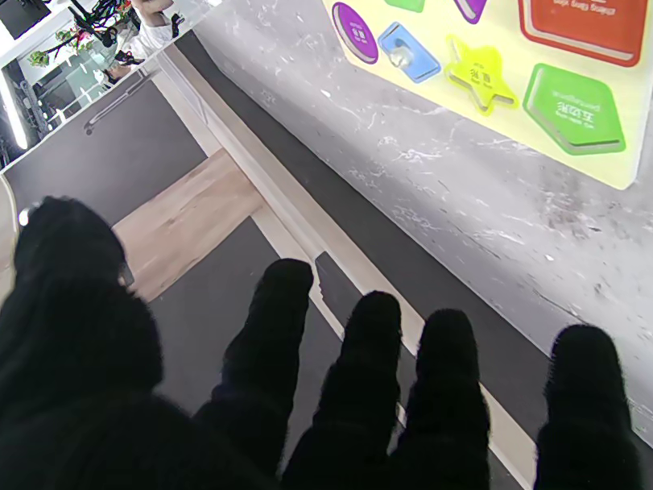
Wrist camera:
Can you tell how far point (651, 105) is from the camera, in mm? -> 171 mm
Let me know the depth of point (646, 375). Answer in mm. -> 339 mm
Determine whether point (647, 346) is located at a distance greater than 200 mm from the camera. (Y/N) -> Y
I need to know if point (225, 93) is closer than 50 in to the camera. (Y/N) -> Y
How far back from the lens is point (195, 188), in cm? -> 80.2 cm
